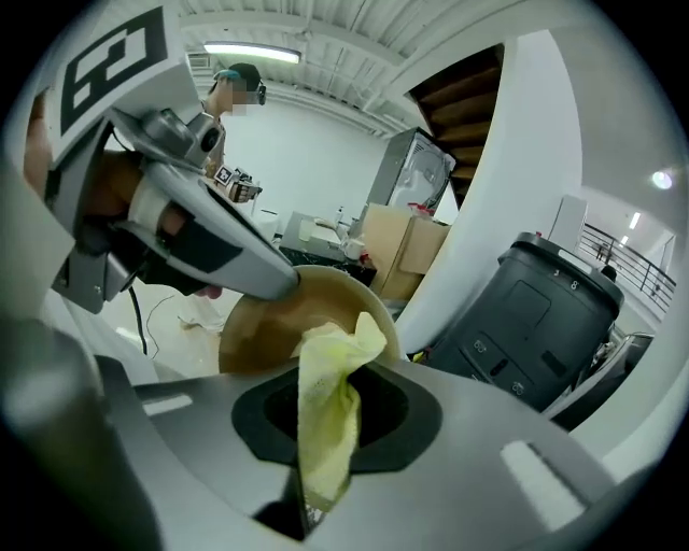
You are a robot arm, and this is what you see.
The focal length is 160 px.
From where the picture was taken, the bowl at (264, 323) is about 114 millimeters away.
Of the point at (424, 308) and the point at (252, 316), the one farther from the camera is the point at (424, 308).
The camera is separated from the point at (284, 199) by 2865 millimeters.
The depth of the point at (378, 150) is 2787 millimeters.
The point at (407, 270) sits 753 millimeters from the camera.
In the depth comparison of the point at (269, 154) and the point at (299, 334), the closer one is the point at (299, 334).
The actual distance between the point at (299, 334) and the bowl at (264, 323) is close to 29 millimeters.
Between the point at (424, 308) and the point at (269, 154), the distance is 3368 millimeters.
